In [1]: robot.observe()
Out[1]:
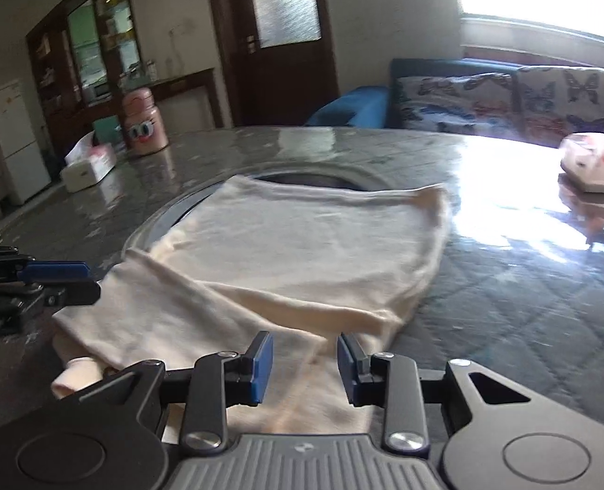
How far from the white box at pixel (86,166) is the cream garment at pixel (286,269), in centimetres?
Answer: 54.2 cm
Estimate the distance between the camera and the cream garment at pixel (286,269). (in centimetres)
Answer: 28.8 cm
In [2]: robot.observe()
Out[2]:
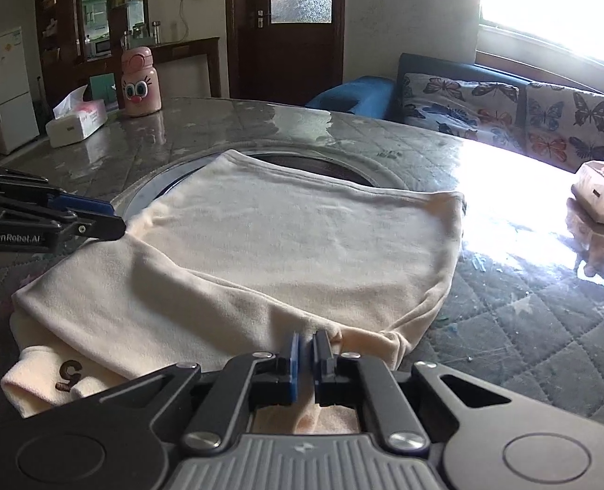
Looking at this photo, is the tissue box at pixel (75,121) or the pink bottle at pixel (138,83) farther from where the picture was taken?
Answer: the pink bottle
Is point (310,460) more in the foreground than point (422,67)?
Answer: yes
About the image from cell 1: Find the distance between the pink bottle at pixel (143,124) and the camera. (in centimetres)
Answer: 67.9 cm
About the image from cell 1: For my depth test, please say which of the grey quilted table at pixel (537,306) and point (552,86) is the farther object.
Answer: point (552,86)
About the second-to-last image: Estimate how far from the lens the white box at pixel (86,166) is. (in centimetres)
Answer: 58.7 cm
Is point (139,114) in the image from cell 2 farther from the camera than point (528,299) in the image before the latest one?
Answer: yes
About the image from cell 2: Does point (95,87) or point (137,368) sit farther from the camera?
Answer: point (95,87)
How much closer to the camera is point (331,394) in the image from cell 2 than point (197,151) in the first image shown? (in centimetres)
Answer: 55.8 cm
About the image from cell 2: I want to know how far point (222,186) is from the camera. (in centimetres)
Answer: 35.7 cm
